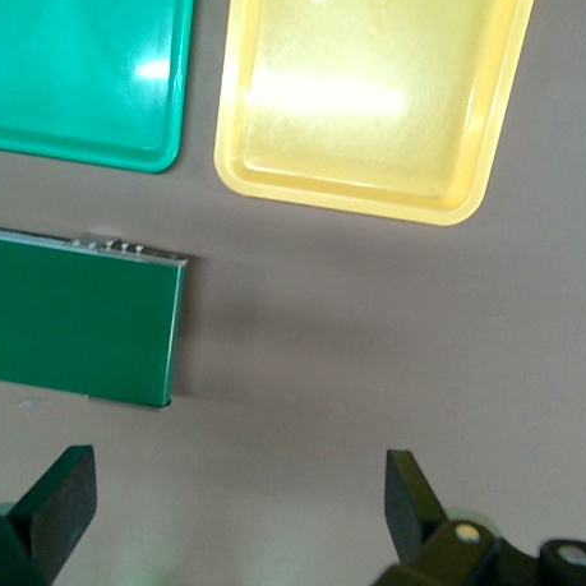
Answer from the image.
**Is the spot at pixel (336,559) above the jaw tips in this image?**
No.

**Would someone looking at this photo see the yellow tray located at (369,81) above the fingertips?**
Yes.

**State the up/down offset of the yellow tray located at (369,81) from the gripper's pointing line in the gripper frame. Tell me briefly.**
Estimate: 21.7cm up.

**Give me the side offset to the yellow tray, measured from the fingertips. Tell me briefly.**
Around 10.3cm to the right.

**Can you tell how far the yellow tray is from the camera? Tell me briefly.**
Approximately 47.9cm.

